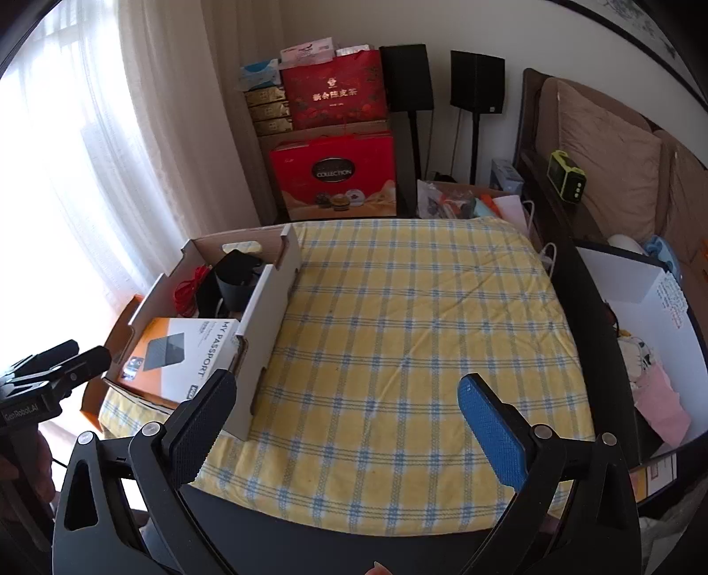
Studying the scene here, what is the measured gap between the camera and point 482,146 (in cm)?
89.1

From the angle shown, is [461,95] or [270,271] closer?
[270,271]

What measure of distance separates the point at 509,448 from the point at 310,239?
389 mm

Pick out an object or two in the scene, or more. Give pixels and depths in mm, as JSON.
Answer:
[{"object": "checked desk", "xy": [421, 317], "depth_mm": 286}]

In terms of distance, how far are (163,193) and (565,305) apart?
0.710 meters

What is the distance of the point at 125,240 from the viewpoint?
43.5cm

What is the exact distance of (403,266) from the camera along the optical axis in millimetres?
347

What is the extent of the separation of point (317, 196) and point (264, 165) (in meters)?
0.210

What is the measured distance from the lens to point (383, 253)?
14.55 inches

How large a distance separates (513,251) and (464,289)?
119 mm

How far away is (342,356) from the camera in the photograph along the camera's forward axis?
0.268m

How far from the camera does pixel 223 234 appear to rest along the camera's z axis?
359 millimetres

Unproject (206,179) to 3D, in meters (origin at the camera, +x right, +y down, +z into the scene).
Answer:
(-0.309, -0.251, 0.503)

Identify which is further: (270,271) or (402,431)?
(270,271)

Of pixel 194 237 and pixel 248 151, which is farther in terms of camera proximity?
pixel 248 151

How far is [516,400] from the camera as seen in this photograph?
204mm

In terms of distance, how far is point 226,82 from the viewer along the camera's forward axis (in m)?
0.523

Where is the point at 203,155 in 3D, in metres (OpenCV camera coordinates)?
(-0.310, -0.300, 0.473)
